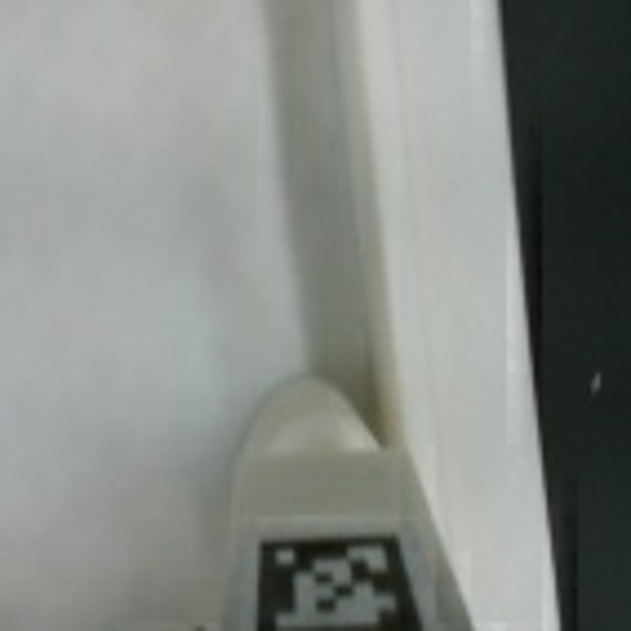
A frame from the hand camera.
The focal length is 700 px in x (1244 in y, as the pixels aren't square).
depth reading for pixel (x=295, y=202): 15.8 cm.
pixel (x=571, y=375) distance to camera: 17.3 cm.
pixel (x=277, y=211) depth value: 15.7 cm.
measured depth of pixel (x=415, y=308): 13.6 cm.
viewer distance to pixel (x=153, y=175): 15.3 cm.
